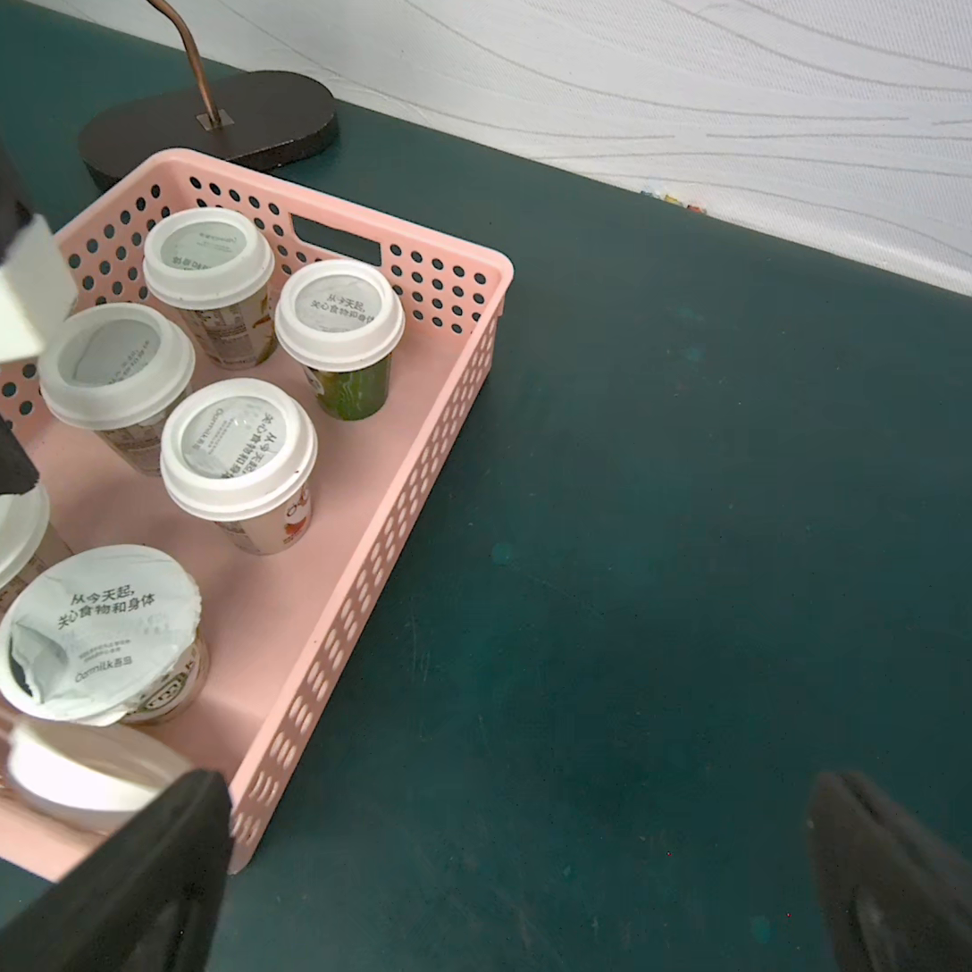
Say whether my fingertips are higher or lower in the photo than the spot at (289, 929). Higher
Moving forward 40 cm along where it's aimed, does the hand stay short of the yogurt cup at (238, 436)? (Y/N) N
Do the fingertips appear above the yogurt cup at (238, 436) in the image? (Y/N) N
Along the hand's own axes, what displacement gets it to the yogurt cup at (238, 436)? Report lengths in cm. Left by 13.8 cm, then down by 3.4 cm, then forward by 21.2 cm
